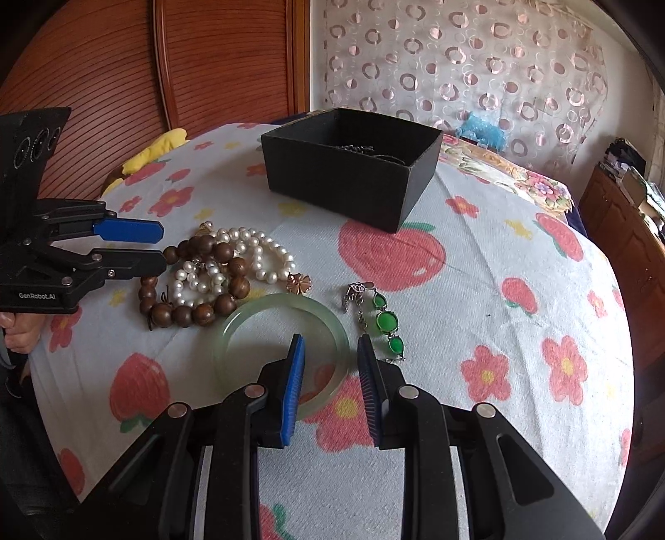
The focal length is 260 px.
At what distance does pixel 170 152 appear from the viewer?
0.338 m

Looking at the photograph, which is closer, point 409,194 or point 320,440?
point 320,440

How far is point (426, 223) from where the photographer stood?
19.9 centimetres

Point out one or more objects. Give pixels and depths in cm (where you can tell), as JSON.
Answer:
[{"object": "jade bangle", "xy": [265, 307]}, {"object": "green stone chain", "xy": [385, 321]}, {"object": "black box", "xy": [345, 175], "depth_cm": 17.2}]

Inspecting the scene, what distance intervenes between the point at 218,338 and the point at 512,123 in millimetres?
2155

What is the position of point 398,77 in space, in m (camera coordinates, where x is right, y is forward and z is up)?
(0.519, 1.471, 1.566)

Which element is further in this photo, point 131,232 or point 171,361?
point 131,232

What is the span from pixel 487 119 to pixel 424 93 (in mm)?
514

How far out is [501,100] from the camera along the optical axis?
1203mm

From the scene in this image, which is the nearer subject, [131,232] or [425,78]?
[131,232]

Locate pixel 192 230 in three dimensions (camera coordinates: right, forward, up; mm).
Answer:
(-119, 194, 42)

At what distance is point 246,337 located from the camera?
0.134 metres

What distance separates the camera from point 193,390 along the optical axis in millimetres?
112

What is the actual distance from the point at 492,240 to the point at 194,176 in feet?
1.072

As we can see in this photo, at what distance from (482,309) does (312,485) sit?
0.465 feet

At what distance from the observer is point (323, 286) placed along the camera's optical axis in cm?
15.7

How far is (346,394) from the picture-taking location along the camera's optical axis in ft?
0.377

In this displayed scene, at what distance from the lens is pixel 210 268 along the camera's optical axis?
0.490ft
